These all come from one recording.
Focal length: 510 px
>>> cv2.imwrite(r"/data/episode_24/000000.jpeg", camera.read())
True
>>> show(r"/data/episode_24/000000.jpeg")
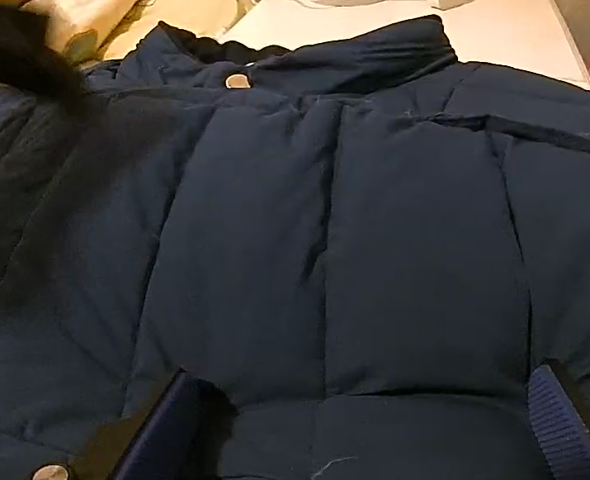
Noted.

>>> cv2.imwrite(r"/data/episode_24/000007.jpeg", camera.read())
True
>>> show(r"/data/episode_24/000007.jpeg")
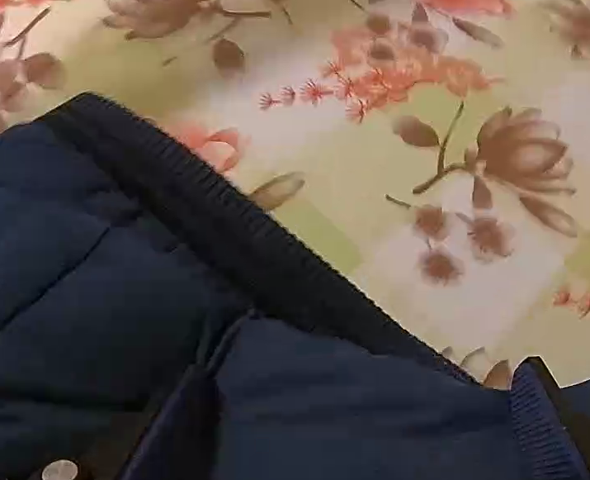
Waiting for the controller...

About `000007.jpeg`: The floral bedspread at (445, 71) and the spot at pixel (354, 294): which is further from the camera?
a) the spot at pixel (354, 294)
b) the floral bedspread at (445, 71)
b

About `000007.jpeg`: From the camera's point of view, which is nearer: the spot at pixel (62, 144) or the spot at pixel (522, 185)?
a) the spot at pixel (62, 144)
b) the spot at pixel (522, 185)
a

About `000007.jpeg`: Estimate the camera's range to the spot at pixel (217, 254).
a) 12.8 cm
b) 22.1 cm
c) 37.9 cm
a

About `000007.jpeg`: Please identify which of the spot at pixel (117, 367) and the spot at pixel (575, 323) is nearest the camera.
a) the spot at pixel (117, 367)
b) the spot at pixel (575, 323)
a

